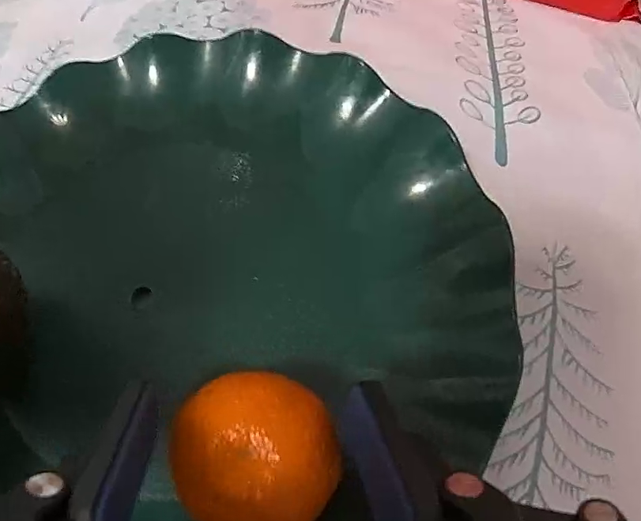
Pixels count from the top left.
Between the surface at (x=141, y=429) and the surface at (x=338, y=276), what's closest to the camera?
The surface at (x=141, y=429).

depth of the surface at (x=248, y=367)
14.9 cm.

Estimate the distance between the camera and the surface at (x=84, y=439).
13.7 cm.

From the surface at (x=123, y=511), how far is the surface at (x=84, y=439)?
7.5 cm.

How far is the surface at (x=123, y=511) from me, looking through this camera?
7.5 cm.

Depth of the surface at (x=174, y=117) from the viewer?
19.4 cm.

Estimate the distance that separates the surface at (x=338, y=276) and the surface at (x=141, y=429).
8.8 cm.

